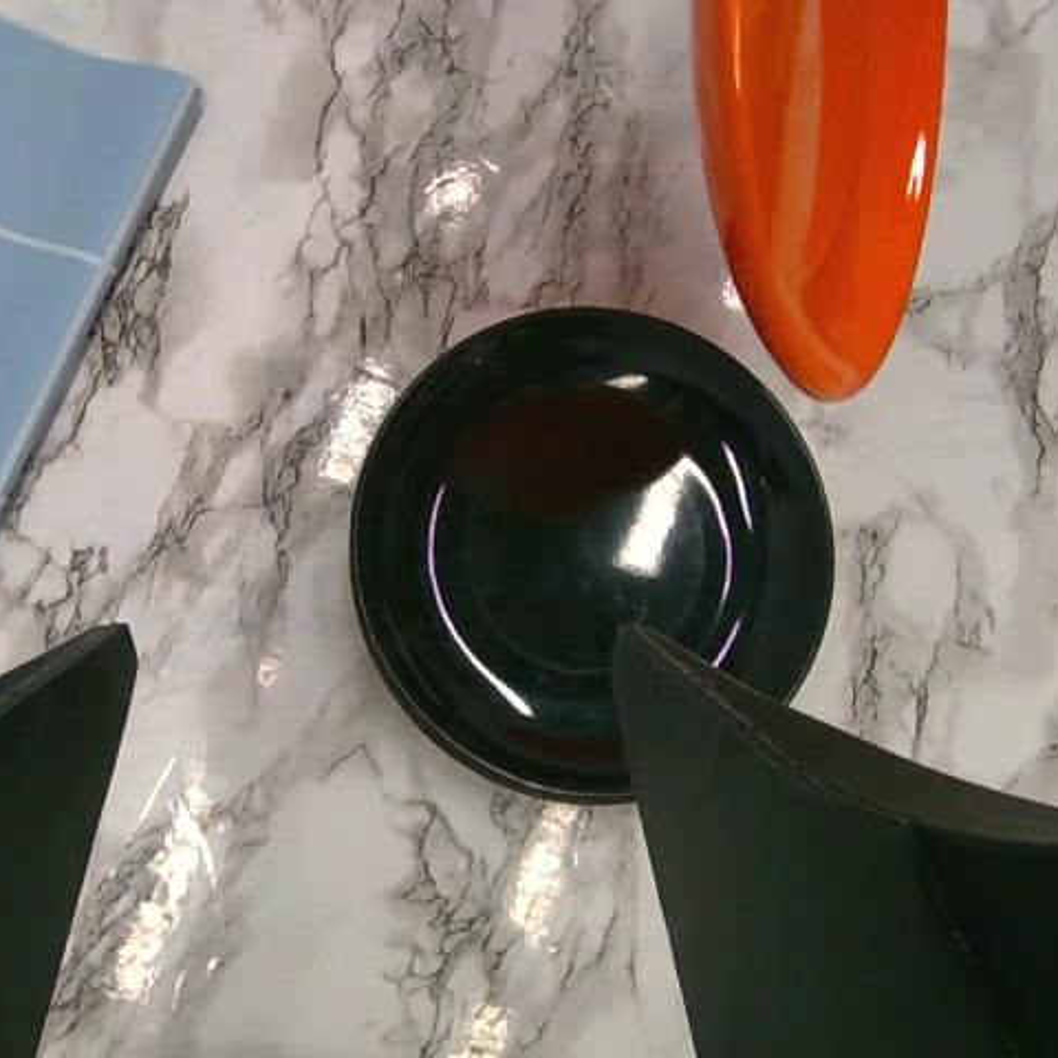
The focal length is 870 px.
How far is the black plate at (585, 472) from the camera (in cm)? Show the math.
True size ≈ 14.9 cm
Edges: (384, 673), (786, 418)
Size in the image = √((786 - 384)² + (673 - 418)²) = 476 px
Depth = focal length · true size / size in the image = 870 · 14.9 / 476 = 27.2 cm
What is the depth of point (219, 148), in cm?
29.6
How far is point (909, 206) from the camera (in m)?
0.213
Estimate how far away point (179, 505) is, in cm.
27.9
